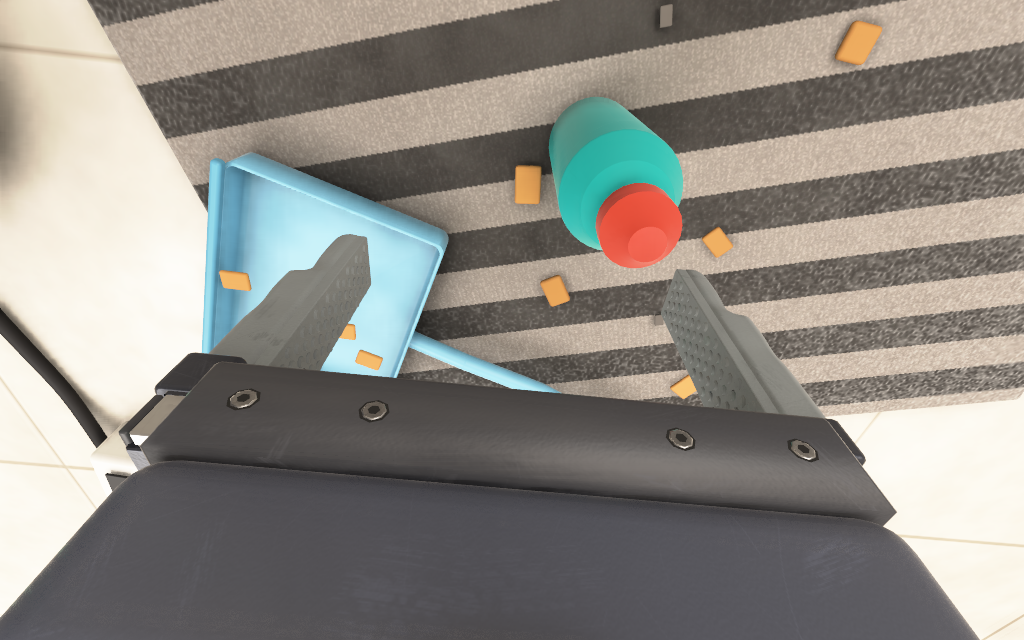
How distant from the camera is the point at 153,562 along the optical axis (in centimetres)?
4.8

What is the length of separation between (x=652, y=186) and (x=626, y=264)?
0.04 meters

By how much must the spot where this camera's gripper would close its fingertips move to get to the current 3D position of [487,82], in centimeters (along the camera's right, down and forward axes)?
(-2.1, -15.3, 15.0)

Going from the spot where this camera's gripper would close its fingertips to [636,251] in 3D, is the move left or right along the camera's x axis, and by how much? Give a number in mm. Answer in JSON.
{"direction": "right", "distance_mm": 49}

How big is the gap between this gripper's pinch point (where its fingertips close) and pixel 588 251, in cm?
23.4

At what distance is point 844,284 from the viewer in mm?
395

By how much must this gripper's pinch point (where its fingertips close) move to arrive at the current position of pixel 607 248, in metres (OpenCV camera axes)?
(0.039, -0.016, 0.032)

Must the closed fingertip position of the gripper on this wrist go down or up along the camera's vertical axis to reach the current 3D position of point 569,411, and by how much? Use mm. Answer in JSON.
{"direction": "down", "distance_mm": 32}

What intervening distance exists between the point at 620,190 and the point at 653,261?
0.04 metres

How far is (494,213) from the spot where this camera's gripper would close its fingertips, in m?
0.22

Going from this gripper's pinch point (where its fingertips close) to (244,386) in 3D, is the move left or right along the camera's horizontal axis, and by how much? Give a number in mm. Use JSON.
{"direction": "left", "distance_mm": 47}

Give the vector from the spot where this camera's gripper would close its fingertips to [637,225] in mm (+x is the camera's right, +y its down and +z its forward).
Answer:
(48, -22, 16)

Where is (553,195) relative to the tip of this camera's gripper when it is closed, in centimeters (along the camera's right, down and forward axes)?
(3.1, -8.5, 19.4)

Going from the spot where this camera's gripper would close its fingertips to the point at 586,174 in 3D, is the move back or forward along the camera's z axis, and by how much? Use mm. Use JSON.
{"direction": "forward", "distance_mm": 52}

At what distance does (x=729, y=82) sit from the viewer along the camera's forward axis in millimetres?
309

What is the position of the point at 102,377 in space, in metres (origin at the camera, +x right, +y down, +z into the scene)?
(-0.464, 0.065, 0.497)

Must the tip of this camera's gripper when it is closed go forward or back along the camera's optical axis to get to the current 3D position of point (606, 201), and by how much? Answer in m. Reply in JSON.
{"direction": "forward", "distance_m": 0.032}

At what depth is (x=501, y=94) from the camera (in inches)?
12.49

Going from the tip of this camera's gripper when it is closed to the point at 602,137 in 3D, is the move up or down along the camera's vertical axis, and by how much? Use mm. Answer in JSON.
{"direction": "up", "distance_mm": 74}

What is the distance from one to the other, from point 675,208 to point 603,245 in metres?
0.03
